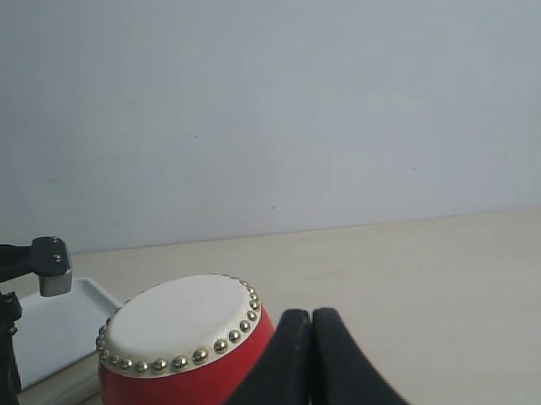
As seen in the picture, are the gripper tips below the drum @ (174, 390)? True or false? False
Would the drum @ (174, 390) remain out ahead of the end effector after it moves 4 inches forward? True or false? True
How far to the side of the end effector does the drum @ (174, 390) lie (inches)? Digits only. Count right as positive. -3.4
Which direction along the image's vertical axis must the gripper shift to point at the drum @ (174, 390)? down
